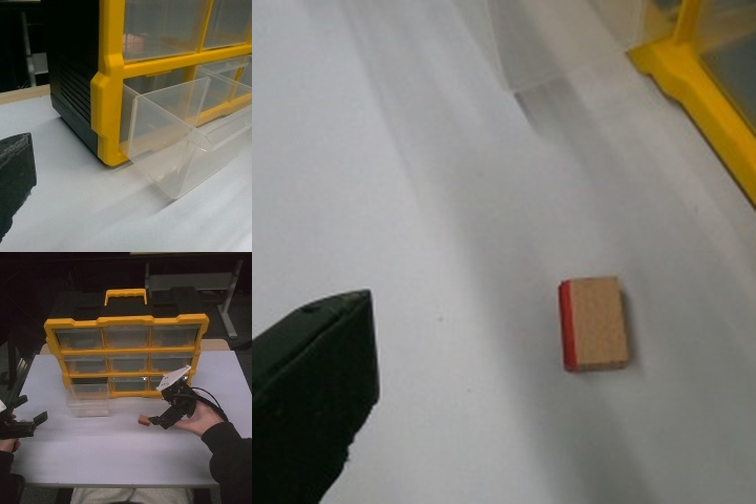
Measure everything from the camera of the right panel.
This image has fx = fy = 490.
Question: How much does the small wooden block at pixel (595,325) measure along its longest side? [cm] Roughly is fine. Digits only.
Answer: 4

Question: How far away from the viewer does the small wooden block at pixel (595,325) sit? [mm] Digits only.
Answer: 193

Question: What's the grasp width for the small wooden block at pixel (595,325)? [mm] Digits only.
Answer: 25

